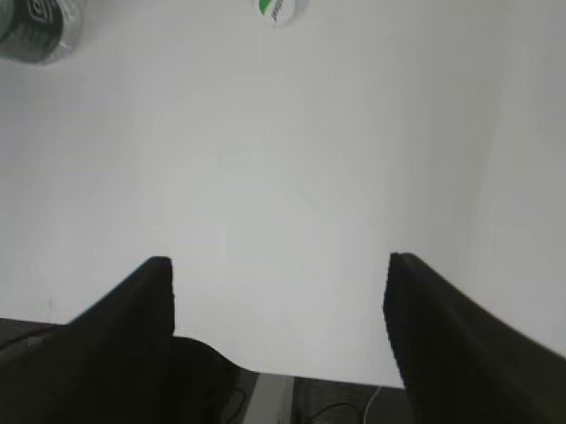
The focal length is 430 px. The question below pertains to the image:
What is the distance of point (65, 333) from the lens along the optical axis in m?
0.081

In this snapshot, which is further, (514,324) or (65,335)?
(514,324)

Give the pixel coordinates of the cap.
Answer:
(277, 11)

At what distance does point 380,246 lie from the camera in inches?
13.42

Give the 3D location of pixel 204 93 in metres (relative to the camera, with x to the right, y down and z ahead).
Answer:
(-0.063, -0.081, 0.341)

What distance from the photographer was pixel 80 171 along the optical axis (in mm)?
366

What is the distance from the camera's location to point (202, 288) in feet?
1.214

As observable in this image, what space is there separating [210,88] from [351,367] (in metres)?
0.253

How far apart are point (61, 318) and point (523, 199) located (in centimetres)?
39.9

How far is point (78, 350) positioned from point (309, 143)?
275 millimetres

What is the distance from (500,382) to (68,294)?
39.7cm

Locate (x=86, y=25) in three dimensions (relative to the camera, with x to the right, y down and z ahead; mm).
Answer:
(-155, -133, 341)

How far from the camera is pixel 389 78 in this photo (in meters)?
0.318

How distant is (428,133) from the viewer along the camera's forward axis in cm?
32.0

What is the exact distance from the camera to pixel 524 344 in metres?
0.076

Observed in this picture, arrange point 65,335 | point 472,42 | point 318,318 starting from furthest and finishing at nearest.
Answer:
1. point 318,318
2. point 472,42
3. point 65,335

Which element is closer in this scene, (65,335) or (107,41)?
(65,335)

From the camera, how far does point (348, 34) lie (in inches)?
12.50
